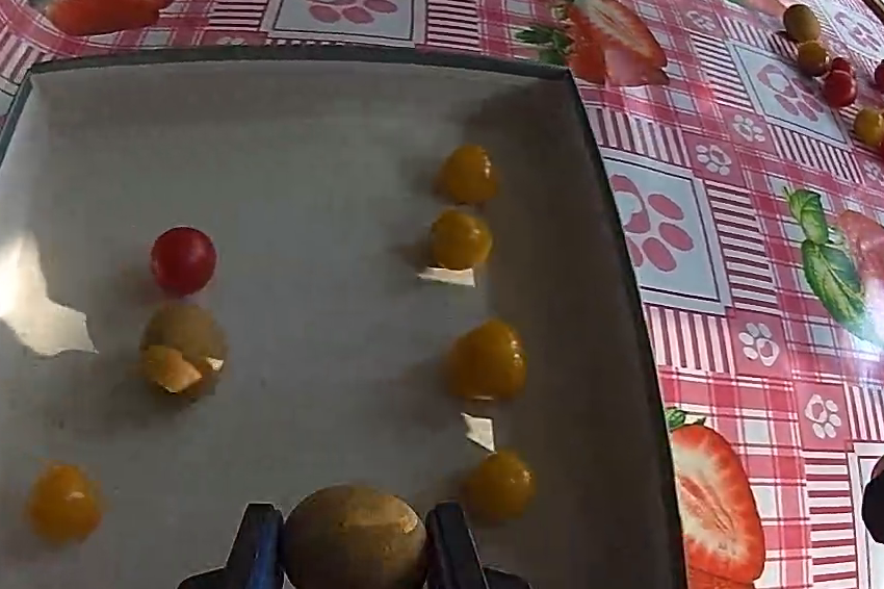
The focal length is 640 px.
Q1. distance from camera to the yellow tomato at column 63, row 503 in centimetres?
A1. 15.9 cm

Q2. What's the 3D distance the yellow tomato at column 63, row 503 to the white tray at column 308, row 105 in centimetres?
A2. 16.6 cm

Q3. Quick check: how far is the red cherry tomato at column 183, row 258 from the brown kiwi at column 357, row 553 in centimetres?
A3. 11.9 cm

Q4. What's the distance to the red cherry tomato at column 183, row 258 from the camera position in centimetres?
A4. 19.2 cm

Q5. Does the red cherry tomato at column 183, row 258 stretch wider than 5 cm? (yes/no)
A5. no

Q6. What's the camera depth reading for the strawberry tablecloth at column 765, row 272 in centimetres?
A6. 22.8 cm

